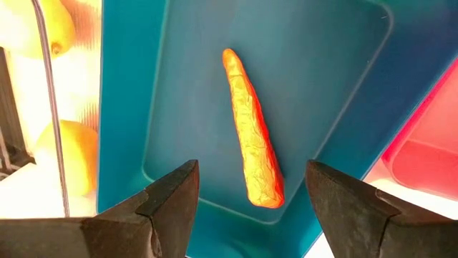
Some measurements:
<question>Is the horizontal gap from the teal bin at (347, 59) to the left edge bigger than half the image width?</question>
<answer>yes</answer>
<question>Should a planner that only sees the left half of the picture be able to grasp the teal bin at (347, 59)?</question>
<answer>no</answer>
